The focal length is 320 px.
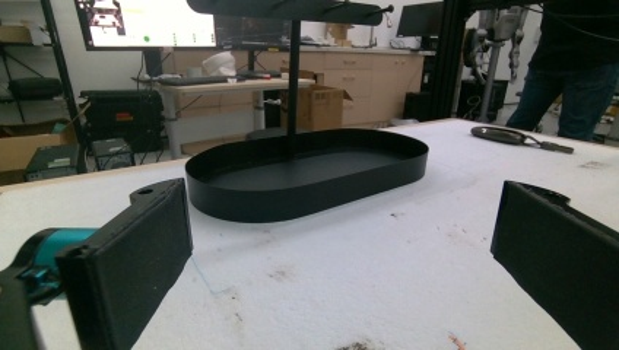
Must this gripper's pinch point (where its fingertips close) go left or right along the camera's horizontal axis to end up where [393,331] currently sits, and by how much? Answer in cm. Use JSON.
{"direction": "right", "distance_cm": 3.5}

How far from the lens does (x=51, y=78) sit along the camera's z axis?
7.781ft

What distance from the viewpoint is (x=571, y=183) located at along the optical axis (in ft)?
1.24

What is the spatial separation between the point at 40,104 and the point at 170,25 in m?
1.66

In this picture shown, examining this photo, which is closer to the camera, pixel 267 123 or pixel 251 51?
pixel 251 51

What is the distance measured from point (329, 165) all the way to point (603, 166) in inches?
15.08

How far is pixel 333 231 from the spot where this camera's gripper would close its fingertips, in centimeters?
15.6

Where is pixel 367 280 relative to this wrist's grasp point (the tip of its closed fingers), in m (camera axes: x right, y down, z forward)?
(0.028, 0.062, 0.094)

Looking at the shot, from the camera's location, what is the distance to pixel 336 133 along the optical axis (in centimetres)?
47.1

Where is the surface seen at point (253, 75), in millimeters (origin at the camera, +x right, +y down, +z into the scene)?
(-328, -581, 1838)

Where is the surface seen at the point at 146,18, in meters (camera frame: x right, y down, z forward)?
(-0.757, -0.729, 1.459)

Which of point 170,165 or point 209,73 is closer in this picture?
point 170,165

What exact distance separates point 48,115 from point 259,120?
1.73 meters

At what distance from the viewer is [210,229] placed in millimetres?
263

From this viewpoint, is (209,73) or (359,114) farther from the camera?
(359,114)

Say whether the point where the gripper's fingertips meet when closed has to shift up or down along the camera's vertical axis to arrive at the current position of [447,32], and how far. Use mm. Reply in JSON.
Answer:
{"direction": "up", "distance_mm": 616}

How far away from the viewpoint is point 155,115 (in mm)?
2380

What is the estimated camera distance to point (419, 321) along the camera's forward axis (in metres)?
0.18

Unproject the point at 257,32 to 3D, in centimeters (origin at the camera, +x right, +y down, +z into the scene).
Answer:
(-31.1, -85.1, 188.7)

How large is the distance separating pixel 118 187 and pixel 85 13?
55.17 inches

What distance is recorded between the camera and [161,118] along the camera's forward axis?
2.41 meters

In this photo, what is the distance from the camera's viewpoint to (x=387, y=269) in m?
0.22

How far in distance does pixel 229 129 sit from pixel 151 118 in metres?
0.75

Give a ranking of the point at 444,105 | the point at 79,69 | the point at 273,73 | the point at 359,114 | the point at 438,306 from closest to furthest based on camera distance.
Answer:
1. the point at 438,306
2. the point at 444,105
3. the point at 273,73
4. the point at 79,69
5. the point at 359,114

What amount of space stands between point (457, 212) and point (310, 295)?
18.0 cm

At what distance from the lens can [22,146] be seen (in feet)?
5.81

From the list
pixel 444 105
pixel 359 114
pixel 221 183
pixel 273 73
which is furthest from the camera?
pixel 359 114
